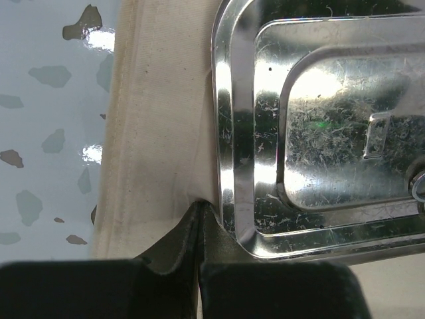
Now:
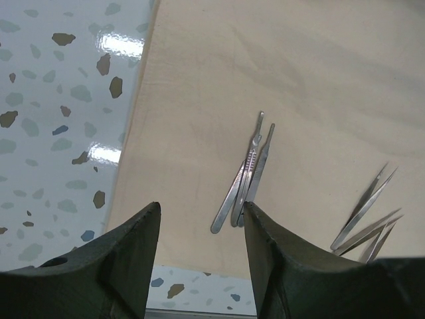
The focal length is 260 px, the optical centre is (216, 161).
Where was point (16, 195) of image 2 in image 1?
out of view
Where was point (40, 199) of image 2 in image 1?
out of view
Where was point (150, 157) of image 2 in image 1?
out of view
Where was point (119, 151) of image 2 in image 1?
out of view
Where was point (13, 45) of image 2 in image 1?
out of view
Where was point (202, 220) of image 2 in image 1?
out of view
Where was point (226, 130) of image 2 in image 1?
out of view
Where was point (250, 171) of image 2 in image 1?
out of view
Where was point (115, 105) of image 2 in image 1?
out of view
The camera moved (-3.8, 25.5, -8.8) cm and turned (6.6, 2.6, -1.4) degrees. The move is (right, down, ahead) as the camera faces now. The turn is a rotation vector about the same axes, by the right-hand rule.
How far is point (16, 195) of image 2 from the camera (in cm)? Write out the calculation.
Same point in image 1: out of view, so can't triangulate
Depth by eye ≈ 26.2 cm
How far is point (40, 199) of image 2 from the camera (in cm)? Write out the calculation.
Same point in image 1: out of view, so can't triangulate
Depth by eye ≈ 26.7 cm
